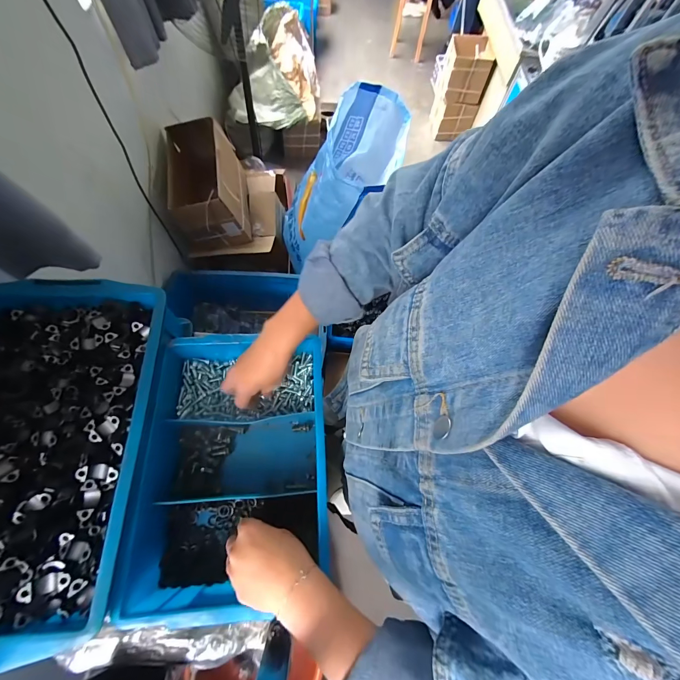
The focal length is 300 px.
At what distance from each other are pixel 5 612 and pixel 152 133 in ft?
4.624

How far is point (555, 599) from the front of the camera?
14.3cm

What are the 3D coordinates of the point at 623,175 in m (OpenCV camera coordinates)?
(0.143, -0.083, 0.153)

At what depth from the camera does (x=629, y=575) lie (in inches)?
4.37

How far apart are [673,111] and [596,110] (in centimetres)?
4.3

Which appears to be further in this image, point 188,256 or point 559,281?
point 188,256

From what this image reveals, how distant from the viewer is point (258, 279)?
4.202ft

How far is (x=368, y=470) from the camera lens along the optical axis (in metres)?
0.286

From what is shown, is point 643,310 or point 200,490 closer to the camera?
point 643,310

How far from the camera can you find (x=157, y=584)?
0.407 meters

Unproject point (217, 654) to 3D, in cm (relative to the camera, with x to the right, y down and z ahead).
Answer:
(-15.6, 40.2, 38.8)

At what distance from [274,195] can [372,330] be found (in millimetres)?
1389

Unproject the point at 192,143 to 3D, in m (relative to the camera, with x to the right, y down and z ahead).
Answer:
(-0.615, -0.818, 1.264)

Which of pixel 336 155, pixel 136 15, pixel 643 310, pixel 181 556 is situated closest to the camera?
pixel 643 310

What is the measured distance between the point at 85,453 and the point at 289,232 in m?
1.156

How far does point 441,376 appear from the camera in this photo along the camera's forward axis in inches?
7.97

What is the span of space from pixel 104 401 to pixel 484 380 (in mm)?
472

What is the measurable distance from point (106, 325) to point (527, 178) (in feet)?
1.770

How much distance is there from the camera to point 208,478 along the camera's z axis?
46.3cm

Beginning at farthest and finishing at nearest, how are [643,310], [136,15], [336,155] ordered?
1. [336,155]
2. [136,15]
3. [643,310]

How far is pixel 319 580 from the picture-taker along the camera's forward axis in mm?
306

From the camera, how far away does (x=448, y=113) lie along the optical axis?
227.8 centimetres

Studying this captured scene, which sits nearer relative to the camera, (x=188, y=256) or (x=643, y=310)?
(x=643, y=310)
